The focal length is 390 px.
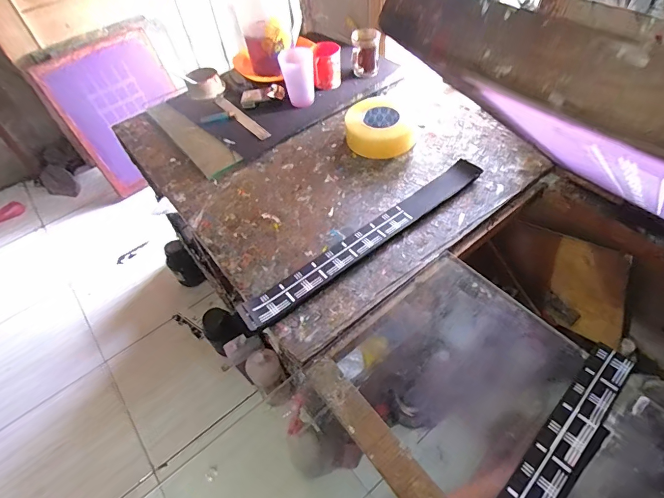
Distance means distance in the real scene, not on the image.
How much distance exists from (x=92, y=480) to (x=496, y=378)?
1.648 m

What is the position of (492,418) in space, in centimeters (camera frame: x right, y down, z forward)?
(39.4, 41.5, 94.3)

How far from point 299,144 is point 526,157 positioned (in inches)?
18.28

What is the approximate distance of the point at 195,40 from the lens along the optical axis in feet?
5.877

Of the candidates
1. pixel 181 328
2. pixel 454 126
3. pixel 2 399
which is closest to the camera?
pixel 454 126

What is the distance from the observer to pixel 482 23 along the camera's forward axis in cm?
21.5

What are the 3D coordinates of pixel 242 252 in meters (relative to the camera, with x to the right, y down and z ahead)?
(-0.153, 0.005, 0.674)

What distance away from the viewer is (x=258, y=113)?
0.922m

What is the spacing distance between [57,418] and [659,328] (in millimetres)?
2049

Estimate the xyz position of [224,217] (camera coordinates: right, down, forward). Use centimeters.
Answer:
(-19.7, -5.8, 72.5)

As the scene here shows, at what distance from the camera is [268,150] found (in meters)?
0.847

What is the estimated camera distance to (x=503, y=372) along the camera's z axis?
975mm

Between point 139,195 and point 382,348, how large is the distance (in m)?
1.395

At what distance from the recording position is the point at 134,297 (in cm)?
140.0

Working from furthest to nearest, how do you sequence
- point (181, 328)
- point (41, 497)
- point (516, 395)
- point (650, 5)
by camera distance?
point (41, 497) → point (181, 328) → point (516, 395) → point (650, 5)

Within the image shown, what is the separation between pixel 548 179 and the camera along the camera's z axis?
28.58 inches

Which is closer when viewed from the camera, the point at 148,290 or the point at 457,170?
the point at 457,170

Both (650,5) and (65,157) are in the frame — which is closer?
(650,5)

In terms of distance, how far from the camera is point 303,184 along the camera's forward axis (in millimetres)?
768

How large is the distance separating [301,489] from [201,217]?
770 millimetres

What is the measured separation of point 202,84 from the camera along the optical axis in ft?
3.055

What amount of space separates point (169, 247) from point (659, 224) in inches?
50.44

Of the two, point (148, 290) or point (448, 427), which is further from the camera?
point (148, 290)
